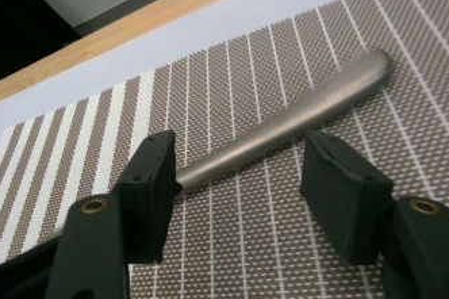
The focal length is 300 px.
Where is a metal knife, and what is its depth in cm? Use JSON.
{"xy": [307, 110], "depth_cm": 12.0}
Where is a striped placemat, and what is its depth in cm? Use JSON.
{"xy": [252, 245], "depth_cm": 11.0}
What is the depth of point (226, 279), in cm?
10.8
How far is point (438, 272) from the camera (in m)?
0.048
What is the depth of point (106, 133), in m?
0.182
